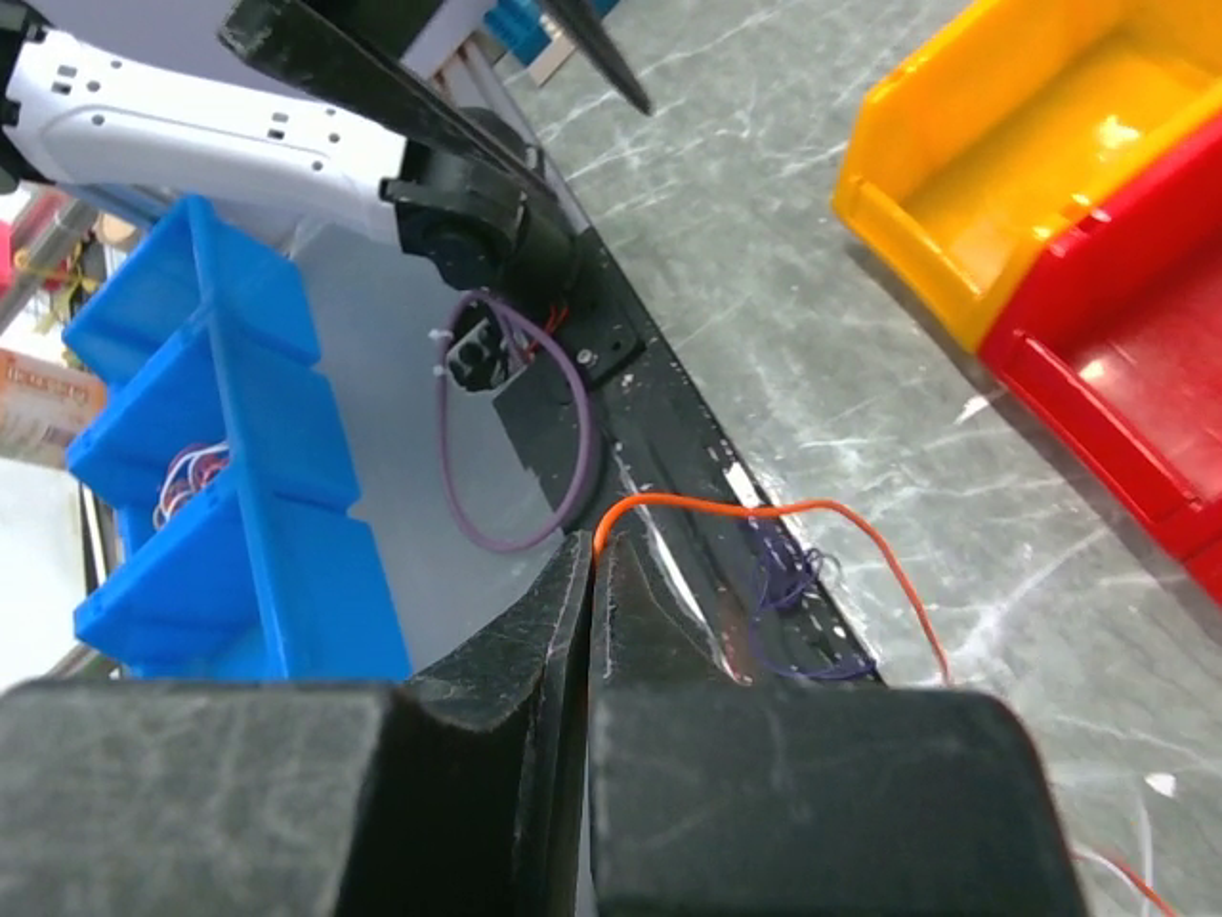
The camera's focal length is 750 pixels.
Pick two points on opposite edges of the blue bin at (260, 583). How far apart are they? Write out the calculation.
Actual size ≈ 22.7 cm
Edge pixels: (70, 447), (343, 437)
Size in the image = √((343 − 70)² + (447 − 437)²) = 273 px
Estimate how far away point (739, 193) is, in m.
0.483
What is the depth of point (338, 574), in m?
0.500
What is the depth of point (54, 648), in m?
2.110
